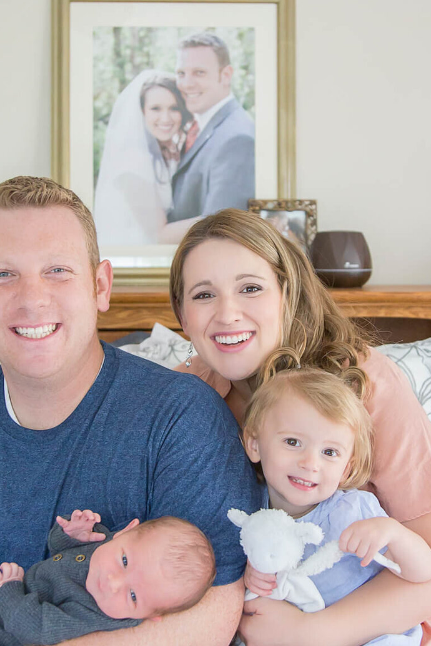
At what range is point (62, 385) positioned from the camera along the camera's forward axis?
1.31 metres

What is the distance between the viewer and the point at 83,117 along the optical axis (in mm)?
2800

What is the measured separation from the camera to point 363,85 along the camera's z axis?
286cm

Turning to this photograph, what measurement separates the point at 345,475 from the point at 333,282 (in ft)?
4.58

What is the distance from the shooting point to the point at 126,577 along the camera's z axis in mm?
1122

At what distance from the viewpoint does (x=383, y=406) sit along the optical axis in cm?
137

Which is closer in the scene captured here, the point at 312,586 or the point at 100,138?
the point at 312,586

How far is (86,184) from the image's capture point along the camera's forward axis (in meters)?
2.82

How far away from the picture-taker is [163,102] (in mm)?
2807

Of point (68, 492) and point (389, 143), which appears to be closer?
point (68, 492)

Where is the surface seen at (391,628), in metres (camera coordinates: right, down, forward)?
(0.25, 0.43, 1.21)

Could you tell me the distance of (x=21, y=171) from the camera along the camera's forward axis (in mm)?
2822

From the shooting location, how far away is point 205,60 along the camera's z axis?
2.82 metres

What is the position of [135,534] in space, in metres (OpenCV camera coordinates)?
(-0.11, 0.28, 1.13)

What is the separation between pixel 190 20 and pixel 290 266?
5.27 feet

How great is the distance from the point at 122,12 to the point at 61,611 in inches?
85.6

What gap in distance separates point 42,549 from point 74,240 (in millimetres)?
478

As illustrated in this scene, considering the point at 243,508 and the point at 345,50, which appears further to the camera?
the point at 345,50

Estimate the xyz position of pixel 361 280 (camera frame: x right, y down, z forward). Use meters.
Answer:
(0.45, -0.13, 2.62)

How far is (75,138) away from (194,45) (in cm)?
50

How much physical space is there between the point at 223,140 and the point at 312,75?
37cm
